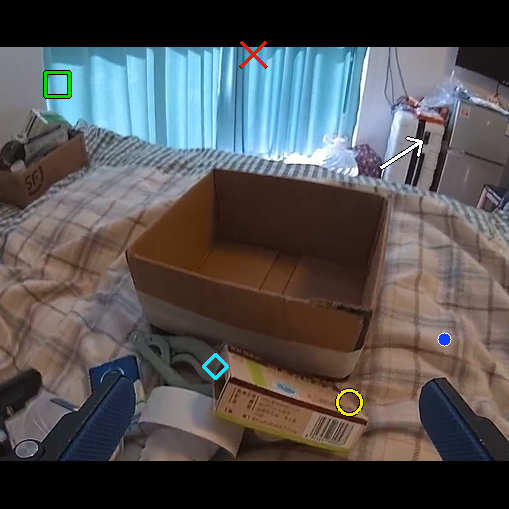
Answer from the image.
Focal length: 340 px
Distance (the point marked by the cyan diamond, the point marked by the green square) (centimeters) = 107.4
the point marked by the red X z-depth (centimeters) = 207.4
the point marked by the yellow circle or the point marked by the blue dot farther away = point marked by the blue dot
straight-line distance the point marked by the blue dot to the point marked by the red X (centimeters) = 230.1
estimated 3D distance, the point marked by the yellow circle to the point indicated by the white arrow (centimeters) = 179.5
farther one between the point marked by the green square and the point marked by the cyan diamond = point marked by the green square
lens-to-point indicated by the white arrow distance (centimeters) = 164.1
